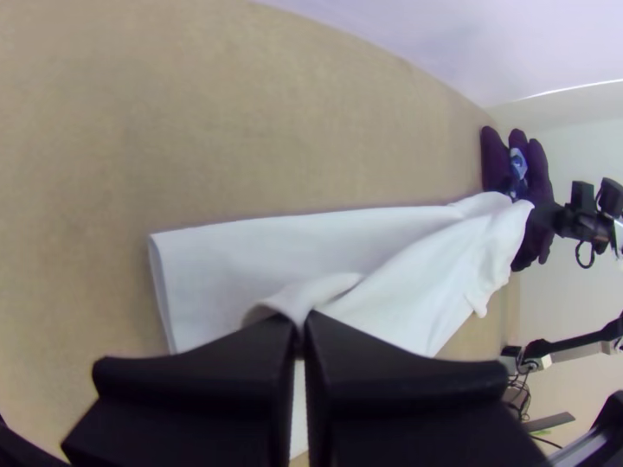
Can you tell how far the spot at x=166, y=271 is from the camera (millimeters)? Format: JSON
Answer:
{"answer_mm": 153}
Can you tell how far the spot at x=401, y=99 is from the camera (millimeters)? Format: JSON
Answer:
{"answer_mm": 359}
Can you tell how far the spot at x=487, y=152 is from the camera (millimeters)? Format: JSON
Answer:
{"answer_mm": 558}
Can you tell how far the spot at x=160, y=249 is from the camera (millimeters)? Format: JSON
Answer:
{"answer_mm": 155}
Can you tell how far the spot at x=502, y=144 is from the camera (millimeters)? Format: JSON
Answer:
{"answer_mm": 558}
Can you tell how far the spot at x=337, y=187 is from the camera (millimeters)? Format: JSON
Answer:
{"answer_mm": 260}
